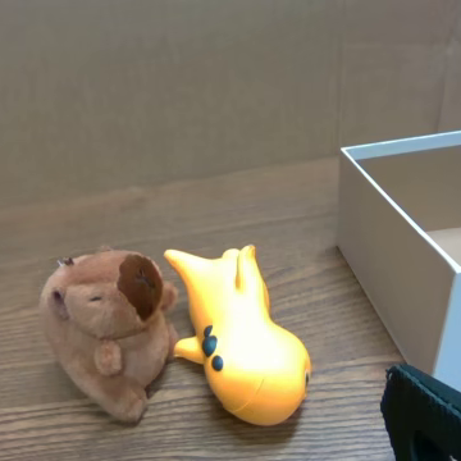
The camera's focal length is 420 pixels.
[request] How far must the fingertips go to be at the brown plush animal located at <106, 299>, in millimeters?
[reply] The gap is 159 millimeters.
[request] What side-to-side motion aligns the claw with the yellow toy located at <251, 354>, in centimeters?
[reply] Close to 3.9 centimeters right.
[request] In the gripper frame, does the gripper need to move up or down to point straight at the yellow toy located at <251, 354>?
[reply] In the gripper's own frame, pointing straight at the yellow toy located at <251, 354> requires the gripper to move down.
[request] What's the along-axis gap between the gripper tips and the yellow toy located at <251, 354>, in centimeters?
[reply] 11.3 centimeters or so.
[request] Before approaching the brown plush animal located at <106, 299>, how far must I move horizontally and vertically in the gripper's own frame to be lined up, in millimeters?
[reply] It's 45 millimeters left and 72 millimeters down in the gripper's frame.
